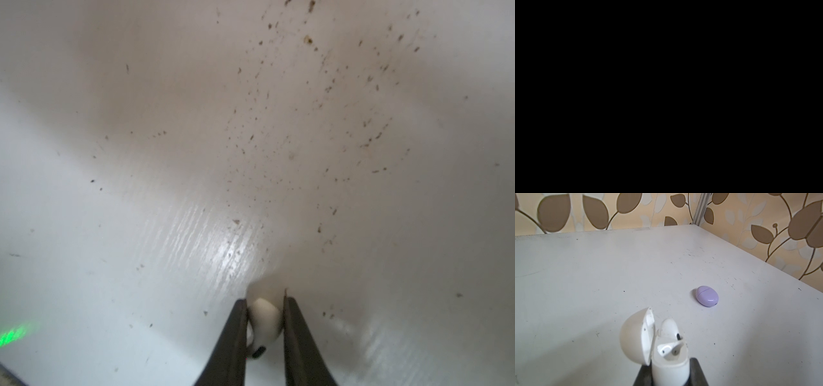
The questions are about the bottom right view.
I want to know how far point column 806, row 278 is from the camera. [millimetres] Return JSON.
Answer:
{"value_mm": 594}
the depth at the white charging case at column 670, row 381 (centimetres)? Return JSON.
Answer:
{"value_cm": 7.5}
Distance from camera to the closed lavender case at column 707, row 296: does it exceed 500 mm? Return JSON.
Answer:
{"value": false}
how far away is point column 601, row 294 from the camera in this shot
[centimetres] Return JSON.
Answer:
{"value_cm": 26.8}
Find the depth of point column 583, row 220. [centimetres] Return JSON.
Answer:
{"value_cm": 43.7}
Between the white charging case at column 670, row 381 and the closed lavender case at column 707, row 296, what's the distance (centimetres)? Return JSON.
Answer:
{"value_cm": 24.4}
